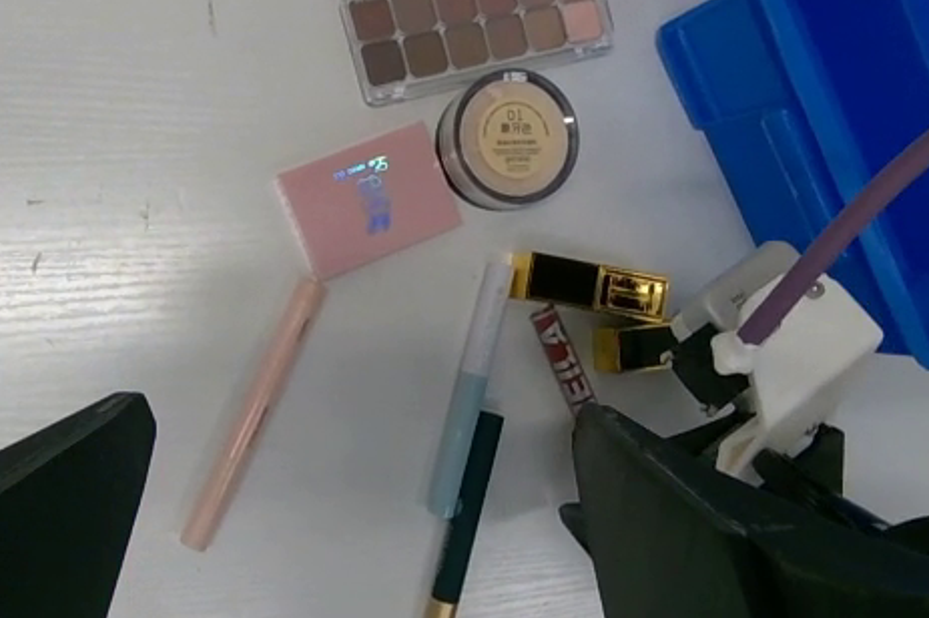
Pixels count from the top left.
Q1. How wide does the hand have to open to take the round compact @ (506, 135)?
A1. 66 millimeters.

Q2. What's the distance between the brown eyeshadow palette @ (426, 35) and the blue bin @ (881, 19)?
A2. 221 millimeters.

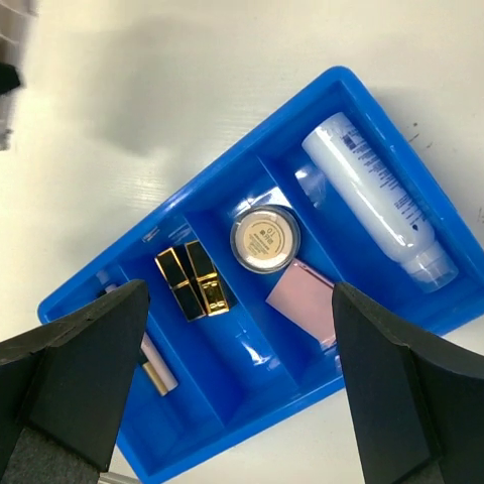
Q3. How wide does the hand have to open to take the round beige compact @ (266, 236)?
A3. 62 millimeters.

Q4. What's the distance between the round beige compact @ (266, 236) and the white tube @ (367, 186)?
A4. 97 millimeters.

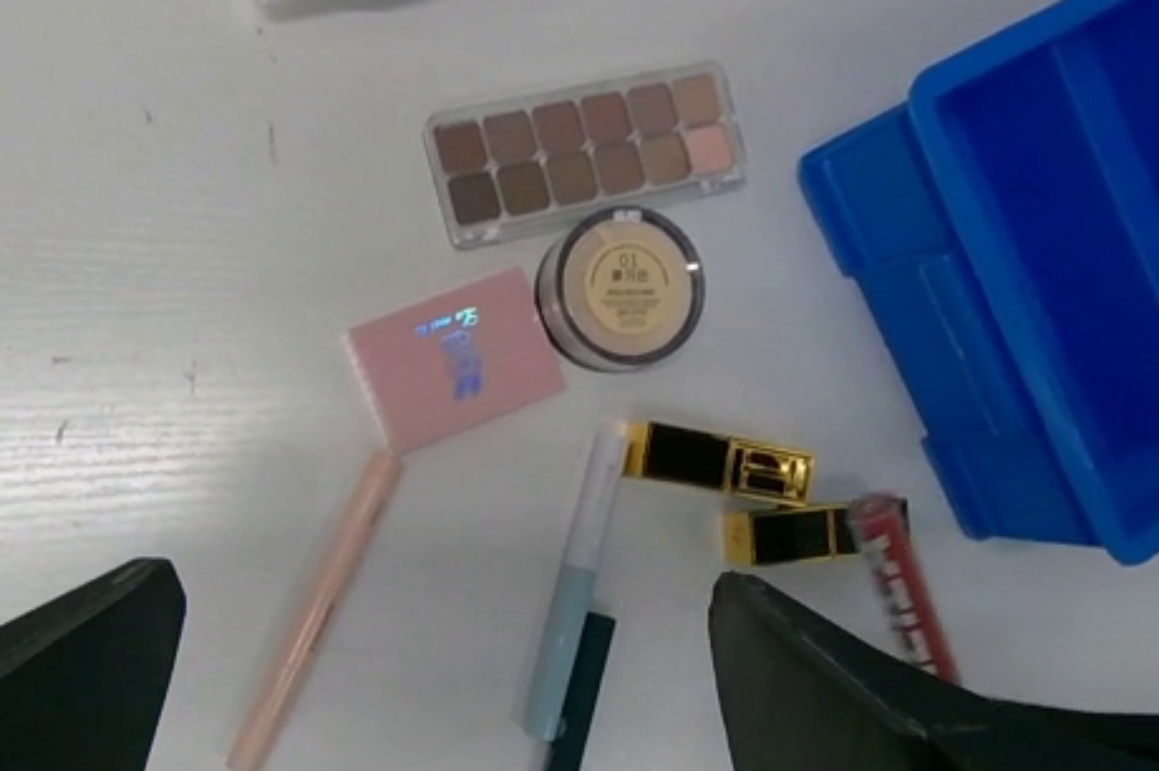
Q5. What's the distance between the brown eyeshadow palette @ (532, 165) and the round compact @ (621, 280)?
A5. 61 millimeters.

